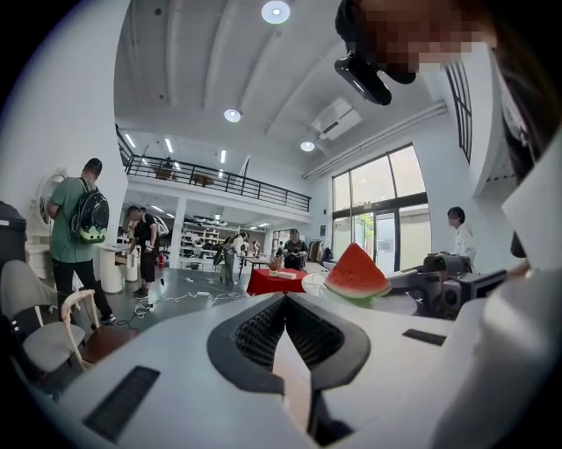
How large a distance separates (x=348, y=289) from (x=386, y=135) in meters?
5.49

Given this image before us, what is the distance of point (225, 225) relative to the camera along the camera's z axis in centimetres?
462.2

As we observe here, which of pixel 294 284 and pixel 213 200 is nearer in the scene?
pixel 294 284

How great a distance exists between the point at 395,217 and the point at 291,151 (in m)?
5.55

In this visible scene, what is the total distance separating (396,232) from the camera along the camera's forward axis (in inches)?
128.67

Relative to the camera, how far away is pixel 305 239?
6.39 metres

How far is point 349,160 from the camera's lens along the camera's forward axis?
4.74m

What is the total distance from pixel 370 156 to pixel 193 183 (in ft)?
22.80

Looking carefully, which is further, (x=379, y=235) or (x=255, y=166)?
(x=255, y=166)

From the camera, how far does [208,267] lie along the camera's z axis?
4.86m

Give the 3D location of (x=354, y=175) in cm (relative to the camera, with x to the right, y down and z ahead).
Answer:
(291.7, -210.2, 484.8)

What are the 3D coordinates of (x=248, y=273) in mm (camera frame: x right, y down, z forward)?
(-1332, 1775, 4873)

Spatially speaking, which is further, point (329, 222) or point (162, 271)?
point (329, 222)

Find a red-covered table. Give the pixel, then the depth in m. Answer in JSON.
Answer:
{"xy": [273, 281], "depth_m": 1.408}

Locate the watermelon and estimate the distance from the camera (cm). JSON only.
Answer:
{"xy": [356, 272], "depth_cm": 14.7}

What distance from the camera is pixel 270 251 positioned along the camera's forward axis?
8.96 metres

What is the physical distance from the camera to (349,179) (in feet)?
16.59

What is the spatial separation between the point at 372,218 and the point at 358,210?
0.61 metres

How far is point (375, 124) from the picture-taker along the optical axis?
344.0 cm
